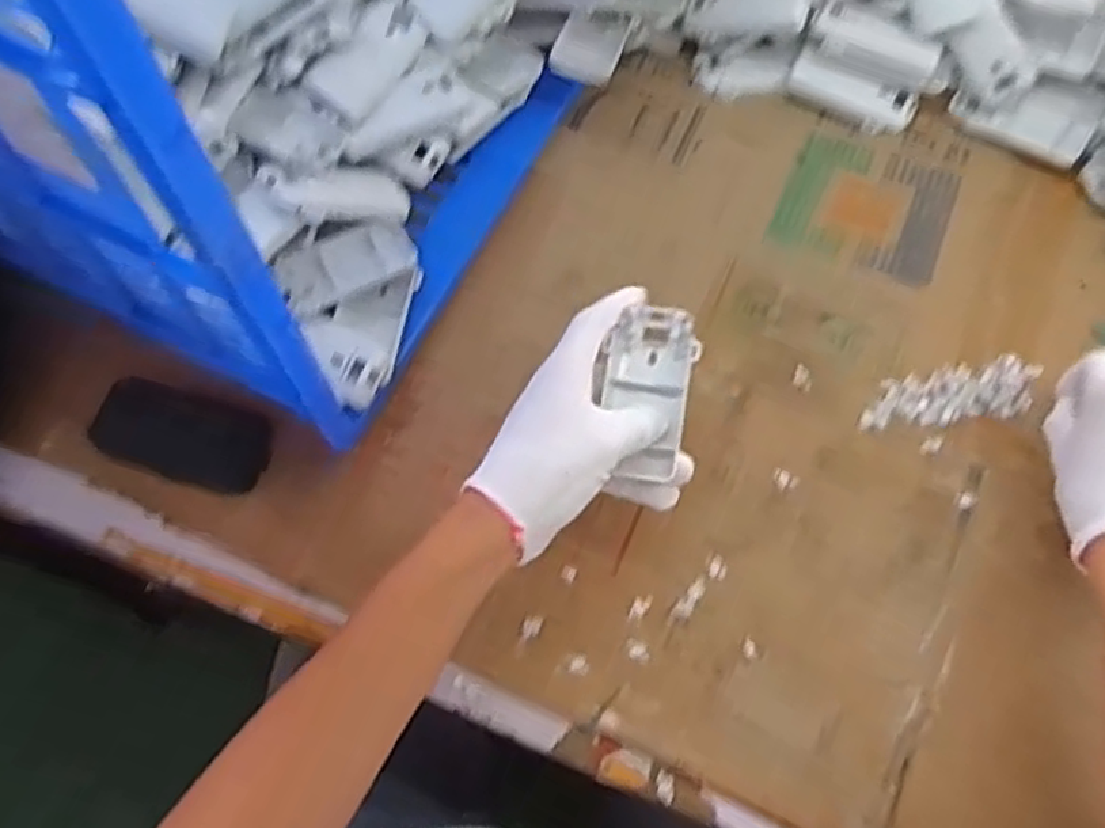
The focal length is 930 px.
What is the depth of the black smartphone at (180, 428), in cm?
59.5
